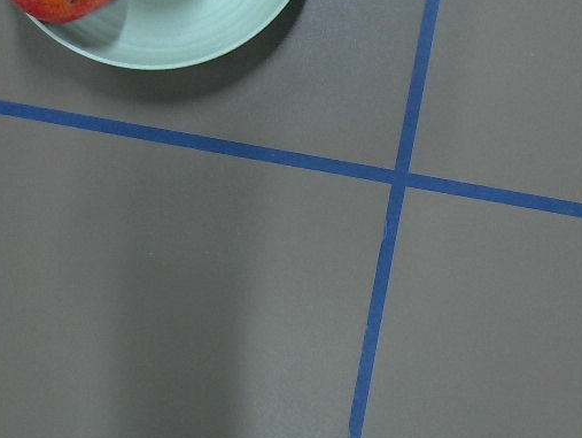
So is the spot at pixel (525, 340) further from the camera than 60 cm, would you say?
no
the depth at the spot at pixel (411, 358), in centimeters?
It's roughly 39.6 cm from the lens.
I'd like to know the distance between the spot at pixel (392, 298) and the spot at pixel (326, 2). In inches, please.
approx 8.9 in
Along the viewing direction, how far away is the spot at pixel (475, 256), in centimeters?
The spot at pixel (475, 256) sits about 39.7 cm away.
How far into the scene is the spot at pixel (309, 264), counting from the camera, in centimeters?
Looks like 39.5 cm.
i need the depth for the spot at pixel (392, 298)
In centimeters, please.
39.6 cm, roughly.
